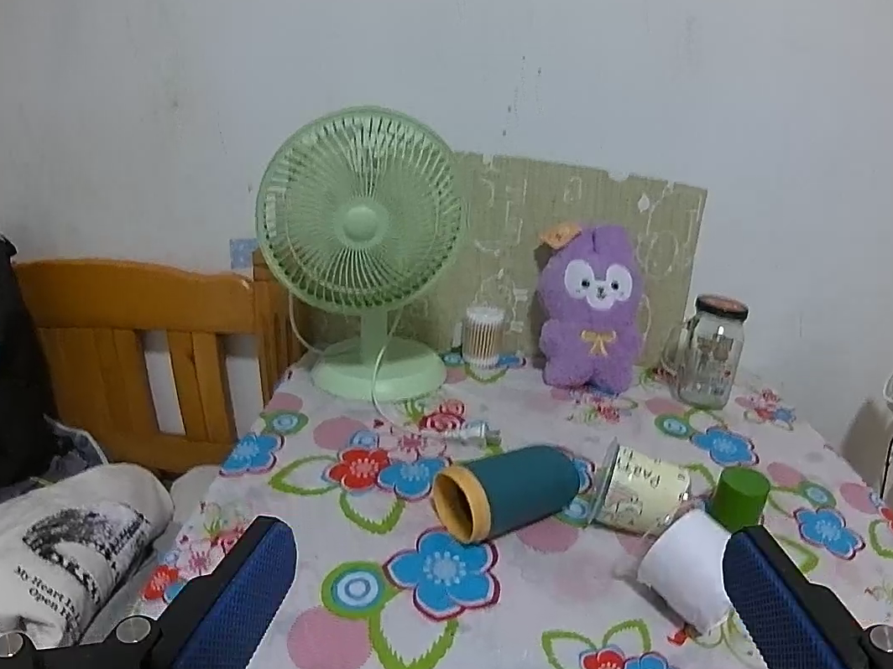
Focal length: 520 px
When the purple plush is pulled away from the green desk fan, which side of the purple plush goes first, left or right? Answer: right
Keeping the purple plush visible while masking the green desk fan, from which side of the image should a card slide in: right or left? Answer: left
